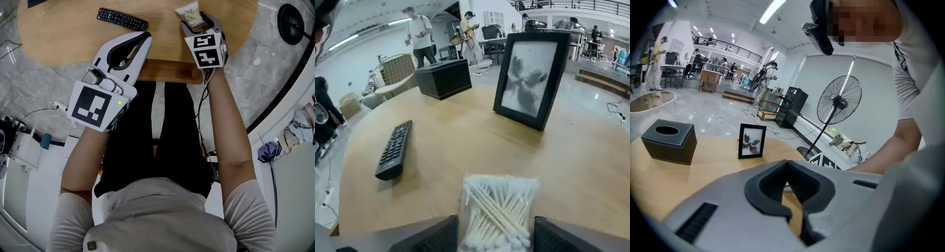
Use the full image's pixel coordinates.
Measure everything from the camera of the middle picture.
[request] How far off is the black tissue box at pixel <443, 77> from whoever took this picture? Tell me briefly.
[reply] It's roughly 37.4 centimeters from the lens.
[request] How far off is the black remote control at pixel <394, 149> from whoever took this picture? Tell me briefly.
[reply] It's roughly 19.3 centimeters from the lens.
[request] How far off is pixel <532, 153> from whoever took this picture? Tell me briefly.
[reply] It's roughly 14.8 centimeters from the lens.
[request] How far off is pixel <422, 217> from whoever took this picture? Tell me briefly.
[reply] It's roughly 10.8 centimeters from the lens.
